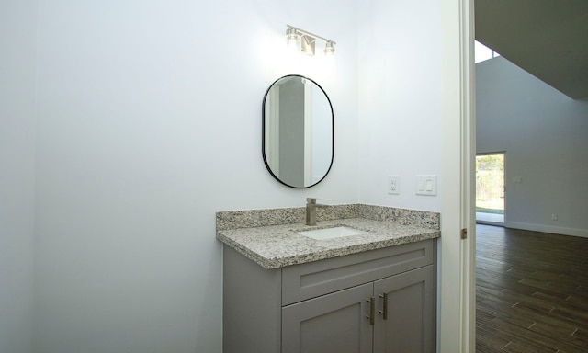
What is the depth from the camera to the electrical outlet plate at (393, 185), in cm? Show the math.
Edges: (394, 175), (394, 194)
Real size across the view ≈ 12.1 cm
Size in the image = 194 - 175 = 19 px
Focal length ≈ 270 px
Distance = focal length · real size / size in the image = 270 · 12.1 / 19 = 171.9 cm
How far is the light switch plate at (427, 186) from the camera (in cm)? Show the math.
Edges: (416, 185), (437, 185)
Real size across the view ≈ 11.9 cm
Size in the image = 437 - 416 = 21 px
Distance = focal length · real size / size in the image = 270 · 11.9 / 21 = 153.0 cm
